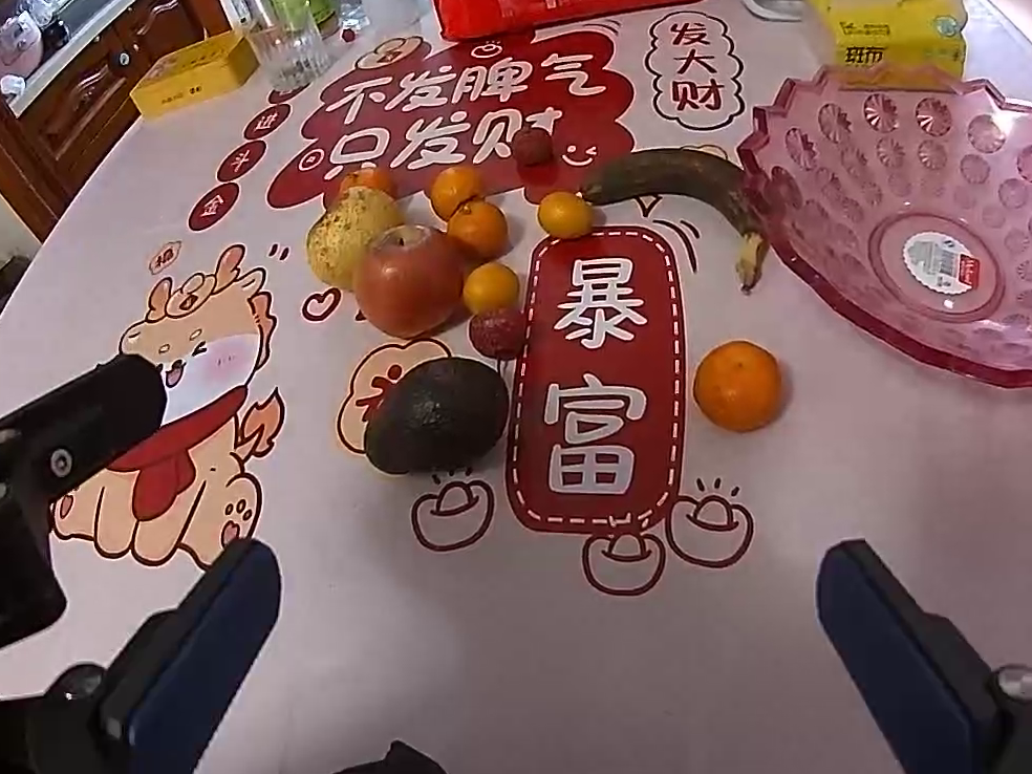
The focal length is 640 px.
1. With pixel x increasing to the right, is the pink plastic bowl seen at (963, 229)'s x-coordinate minus the image centre's x positive or negative?
positive
2. To help someone find the brown banana, should I tell them to look right of the red apple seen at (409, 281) in the image?
yes
3. If I tell someone standing where the camera is to look left of the brown banana to find the dark avocado, is that correct advice?
yes
